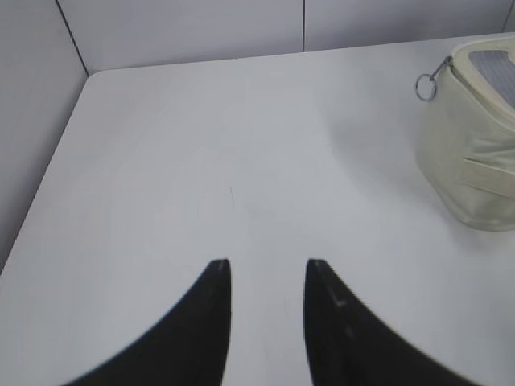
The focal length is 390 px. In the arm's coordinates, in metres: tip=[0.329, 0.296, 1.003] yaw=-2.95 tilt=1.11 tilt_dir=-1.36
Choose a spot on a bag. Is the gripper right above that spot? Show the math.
Bag: at (475, 153)
Going straight down, the gripper lands: below the picture
Offset right in the picture ≈ 0.191 m
Offset up in the picture ≈ 0.213 m
Picture right, in the arm's axes = (cos(yaw), sin(yaw)) = (cos(-2.95), sin(-2.95)) = (-0.982, -0.190)
Picture up, in the arm's axes = (-sin(yaw), cos(yaw)) = (0.190, -0.982)
Move = offset right × picture right + offset up × picture up = 0.191 × (-0.982, -0.190) + 0.213 × (0.190, -0.982) = (-0.147, -0.245) m
Goal = tip + move = (0.329, 0.296) + (-0.147, -0.245) = (0.182, 0.051) m
Distance to move = √((-0.147)² + (-0.245)²) = 0.286 m
Lined up (within 0.02 m)? 0.286 ≥ 0.02, so no
